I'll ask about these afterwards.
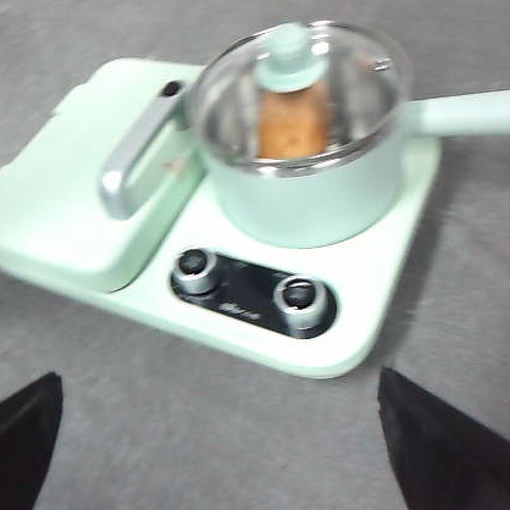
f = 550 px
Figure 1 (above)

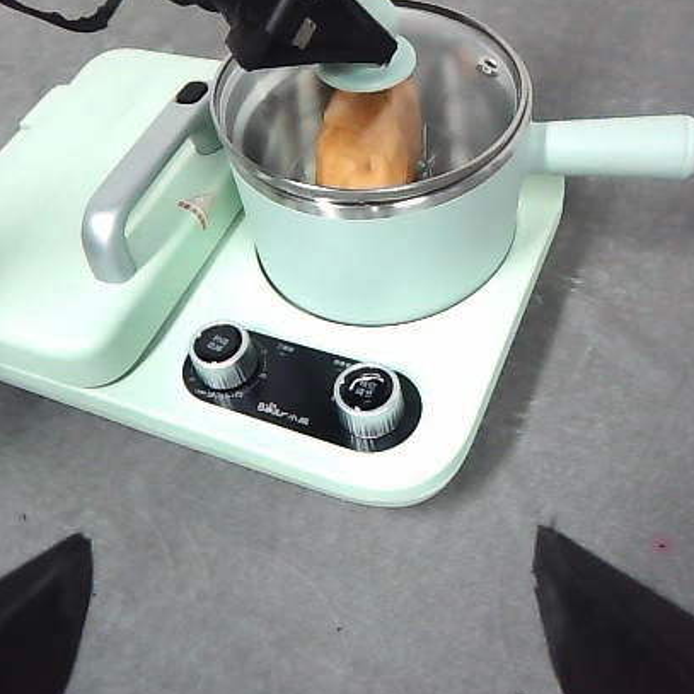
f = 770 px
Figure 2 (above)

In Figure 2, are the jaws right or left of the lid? Left
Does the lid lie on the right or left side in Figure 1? Right
